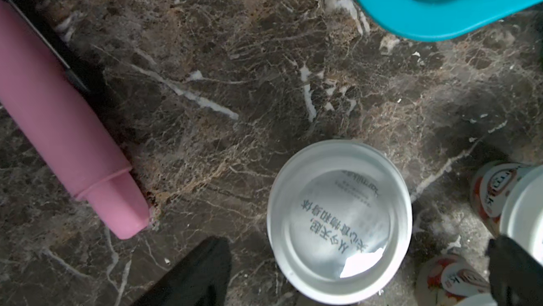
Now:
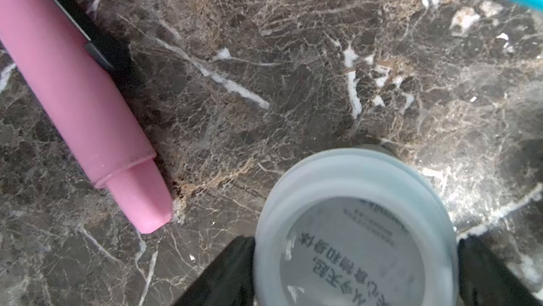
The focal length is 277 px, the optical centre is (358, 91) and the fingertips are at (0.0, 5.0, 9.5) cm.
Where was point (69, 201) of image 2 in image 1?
[33, 224]
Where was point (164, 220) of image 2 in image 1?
[142, 226]
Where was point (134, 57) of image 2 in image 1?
[108, 82]
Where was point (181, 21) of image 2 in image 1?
[155, 49]
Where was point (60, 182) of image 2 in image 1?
[22, 207]
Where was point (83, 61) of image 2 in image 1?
[62, 86]
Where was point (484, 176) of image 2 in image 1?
[411, 157]
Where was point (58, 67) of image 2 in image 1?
[38, 92]
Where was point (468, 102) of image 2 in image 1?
[396, 103]
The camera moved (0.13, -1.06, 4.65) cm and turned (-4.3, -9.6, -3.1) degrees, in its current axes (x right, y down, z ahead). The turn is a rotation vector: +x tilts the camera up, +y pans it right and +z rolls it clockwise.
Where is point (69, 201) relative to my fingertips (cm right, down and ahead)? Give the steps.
Same point in image 1: (33, 224)
Lens distortion: small
Without the rotation = (33, 224) rotated by (4.3, 9.6, 3.1) degrees = (128, 168)
Parallax in x = 128 - 69 = 59 px
Pixels from centre = 128 - 358 = -230 px
Depth = (focal length * move right - pixels from centre * move ahead) / parallax = (277 * 0.13 - (-230) * 4.65) / 59 = (36.01 - (-1069.5)) / 59 = 1105.51 / 59 = 18.7 cm
Right of the camera ≈ -19.5 cm
Down from the camera ≈ 7.0 cm
Offset = (right, down, depth) - fingertips = (-19.5, 7.0, 18.7) - (0.0, 5.0, 9.5) = (-19.5, 2.0, 9.2) cm
Between the fingers? no
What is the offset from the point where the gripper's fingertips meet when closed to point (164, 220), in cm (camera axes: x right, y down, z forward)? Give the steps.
Same point in image 1: (142, 226)
Lens distortion: small
Without the rotation = (142, 226) rotated by (4.3, 9.6, 3.1) degrees = (208, 180)
Parallax in x = 208 - 164 = 44 px
Pixels from centre = 208 - 358 = -150 px
Depth = (focal length * move right - pixels from centre * move ahead) / parallax = (277 * 0.13 - (-150) * 4.65) / 44 = (36.01 - (-697.5)) / 44 = 733.51 / 44 = 16.7 cm
Right of the camera ≈ -11.7 cm
Down from the camera ≈ 7.3 cm
Offset = (right, down, depth) - fingertips = (-11.7, 7.3, 16.7) - (0.0, 5.0, 9.5) = (-11.7, 2.3, 7.2) cm
Between the fingers? no
